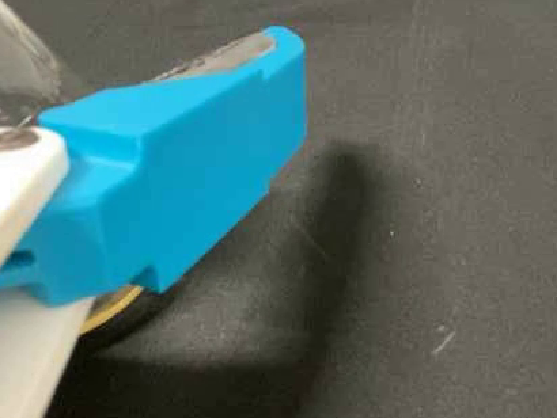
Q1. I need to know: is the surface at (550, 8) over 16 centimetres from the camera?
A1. Yep

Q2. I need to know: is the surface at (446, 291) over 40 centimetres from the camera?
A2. Nope

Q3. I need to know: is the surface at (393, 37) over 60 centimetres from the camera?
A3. Nope

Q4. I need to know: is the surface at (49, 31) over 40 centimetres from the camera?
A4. Nope

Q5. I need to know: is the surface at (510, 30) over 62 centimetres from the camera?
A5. Nope

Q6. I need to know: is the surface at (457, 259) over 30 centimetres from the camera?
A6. Nope

